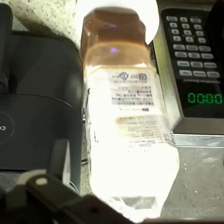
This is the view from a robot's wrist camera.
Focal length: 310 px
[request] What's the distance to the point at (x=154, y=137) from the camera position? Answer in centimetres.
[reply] 20.6 cm
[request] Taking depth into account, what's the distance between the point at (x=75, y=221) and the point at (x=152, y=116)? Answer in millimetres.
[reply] 140 mm
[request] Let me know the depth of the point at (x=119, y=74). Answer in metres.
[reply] 0.236 m
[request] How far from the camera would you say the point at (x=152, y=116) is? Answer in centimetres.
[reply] 21.7 cm
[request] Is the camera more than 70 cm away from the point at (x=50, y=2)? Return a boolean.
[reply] false
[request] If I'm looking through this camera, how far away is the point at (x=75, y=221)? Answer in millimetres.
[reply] 86 mm
